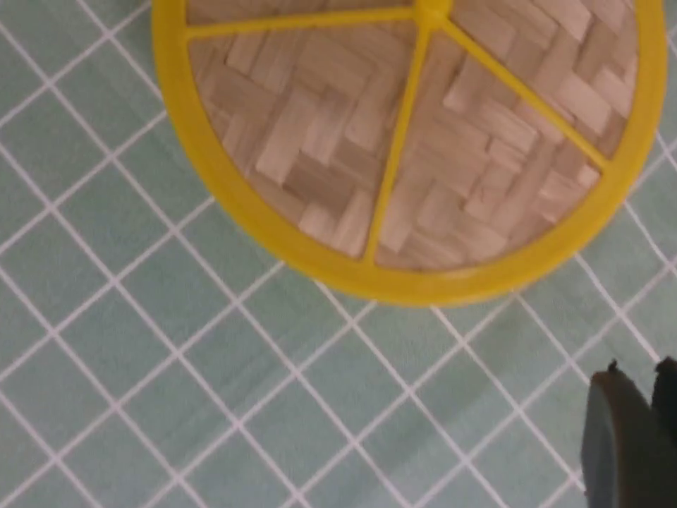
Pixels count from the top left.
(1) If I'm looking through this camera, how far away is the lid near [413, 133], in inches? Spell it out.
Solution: eleven inches
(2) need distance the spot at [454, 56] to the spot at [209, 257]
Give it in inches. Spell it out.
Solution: six inches
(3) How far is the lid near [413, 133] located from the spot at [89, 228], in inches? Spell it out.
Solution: six inches
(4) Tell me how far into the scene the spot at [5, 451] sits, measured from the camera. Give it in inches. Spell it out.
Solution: twelve inches
